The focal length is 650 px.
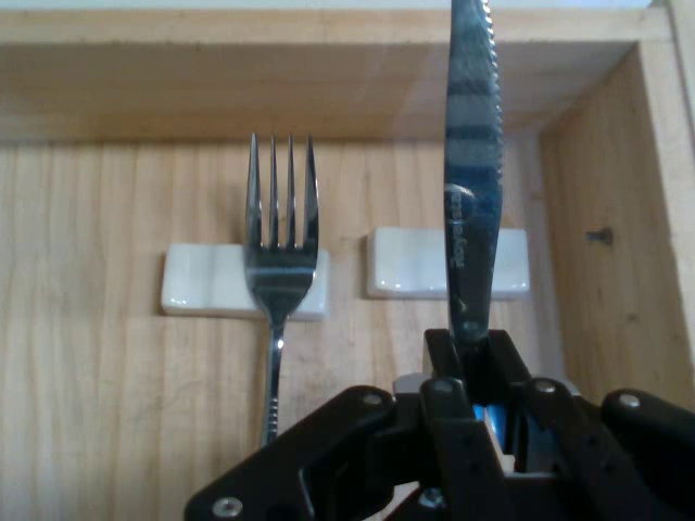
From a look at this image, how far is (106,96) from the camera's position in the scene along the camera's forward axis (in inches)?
10.85

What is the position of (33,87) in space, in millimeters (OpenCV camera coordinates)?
(-126, -69, 266)

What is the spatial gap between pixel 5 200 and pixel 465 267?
244mm

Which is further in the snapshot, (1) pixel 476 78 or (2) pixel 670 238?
(2) pixel 670 238

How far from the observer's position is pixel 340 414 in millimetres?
131

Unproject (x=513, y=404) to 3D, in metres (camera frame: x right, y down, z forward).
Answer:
(0.035, 0.031, 0.142)

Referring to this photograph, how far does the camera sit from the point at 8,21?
0.234 metres

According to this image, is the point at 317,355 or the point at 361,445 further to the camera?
the point at 317,355

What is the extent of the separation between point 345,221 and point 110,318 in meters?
0.119

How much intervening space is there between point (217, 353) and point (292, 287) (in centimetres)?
4.9

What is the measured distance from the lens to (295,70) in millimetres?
259

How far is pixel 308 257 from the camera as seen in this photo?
0.292 meters

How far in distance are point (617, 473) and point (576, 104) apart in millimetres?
233

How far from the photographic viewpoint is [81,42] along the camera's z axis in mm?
235

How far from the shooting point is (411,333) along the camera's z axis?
0.311 m

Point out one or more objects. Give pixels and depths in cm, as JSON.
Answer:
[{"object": "silver metal fork", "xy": [279, 266], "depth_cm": 29.1}]

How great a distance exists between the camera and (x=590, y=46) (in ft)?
0.838
